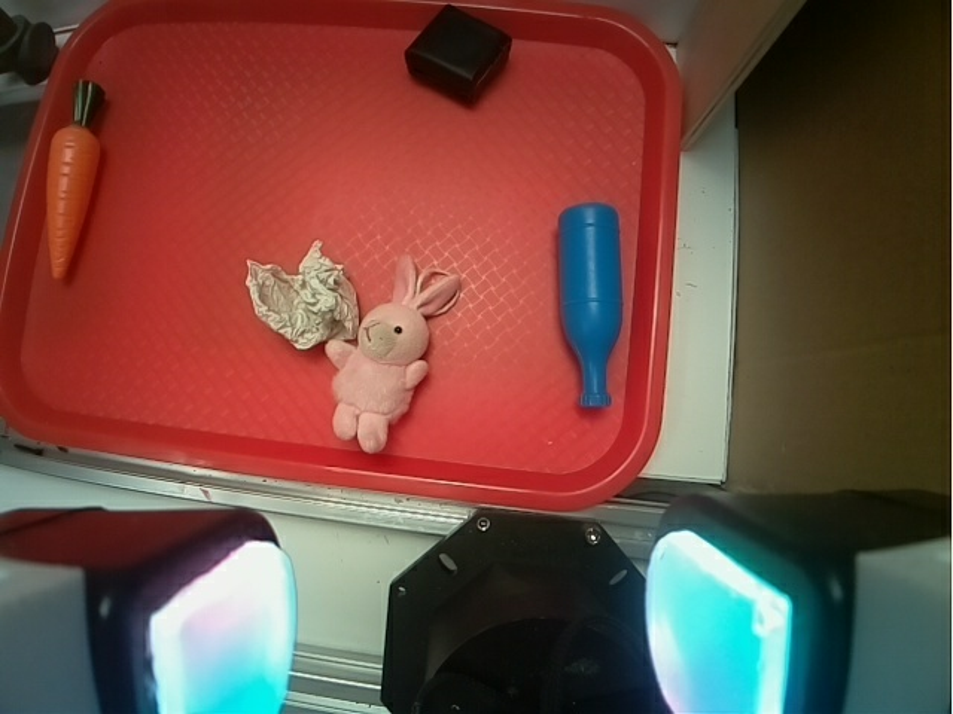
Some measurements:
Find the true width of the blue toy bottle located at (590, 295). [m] about 0.032 m
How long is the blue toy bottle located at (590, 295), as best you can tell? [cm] about 11.0 cm
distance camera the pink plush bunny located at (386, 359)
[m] about 0.254 m
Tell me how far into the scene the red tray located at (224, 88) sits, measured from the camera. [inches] about 12.0 in
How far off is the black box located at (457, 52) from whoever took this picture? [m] about 0.279 m
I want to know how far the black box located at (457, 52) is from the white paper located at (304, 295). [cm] about 16.8 cm
